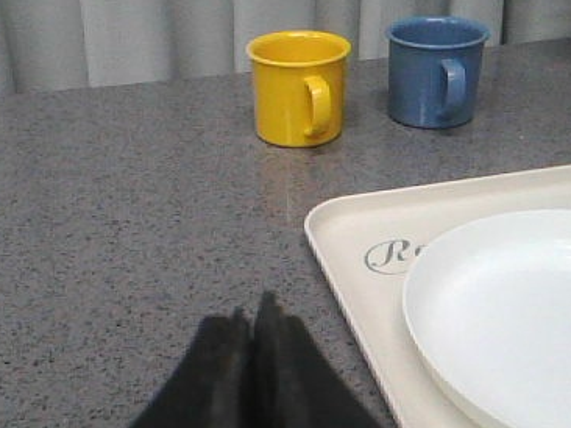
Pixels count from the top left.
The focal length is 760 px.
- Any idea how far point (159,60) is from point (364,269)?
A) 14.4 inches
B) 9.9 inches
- A
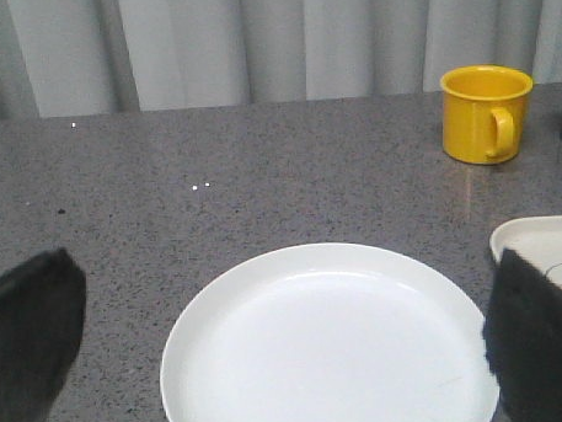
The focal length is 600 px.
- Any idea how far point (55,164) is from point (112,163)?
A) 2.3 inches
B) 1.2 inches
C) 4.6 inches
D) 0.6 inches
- A
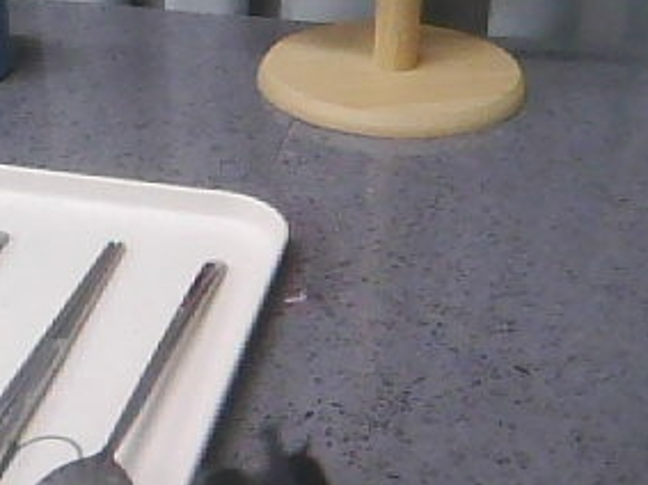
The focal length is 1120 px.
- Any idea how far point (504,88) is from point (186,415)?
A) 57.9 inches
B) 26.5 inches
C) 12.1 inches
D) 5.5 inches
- C
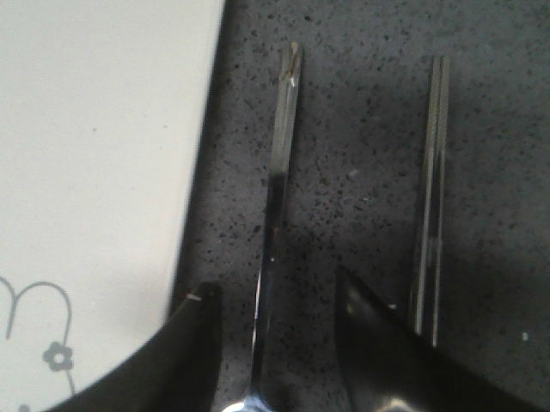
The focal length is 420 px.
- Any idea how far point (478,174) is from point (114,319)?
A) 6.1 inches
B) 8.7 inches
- A
